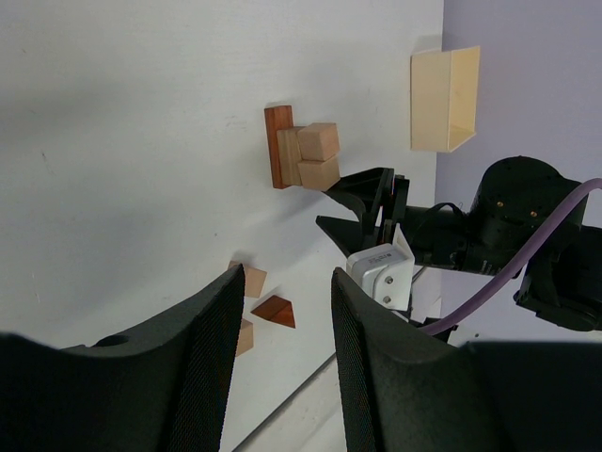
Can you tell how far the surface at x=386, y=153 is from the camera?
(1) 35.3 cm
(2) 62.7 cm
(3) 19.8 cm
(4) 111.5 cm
2
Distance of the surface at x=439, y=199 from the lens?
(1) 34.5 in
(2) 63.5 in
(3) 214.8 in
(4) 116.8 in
1
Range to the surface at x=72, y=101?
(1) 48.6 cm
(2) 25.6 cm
2
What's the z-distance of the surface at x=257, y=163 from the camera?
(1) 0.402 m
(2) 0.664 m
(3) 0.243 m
1
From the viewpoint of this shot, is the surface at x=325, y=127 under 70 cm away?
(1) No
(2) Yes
2
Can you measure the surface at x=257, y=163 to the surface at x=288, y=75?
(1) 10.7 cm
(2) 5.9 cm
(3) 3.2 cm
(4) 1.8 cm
1
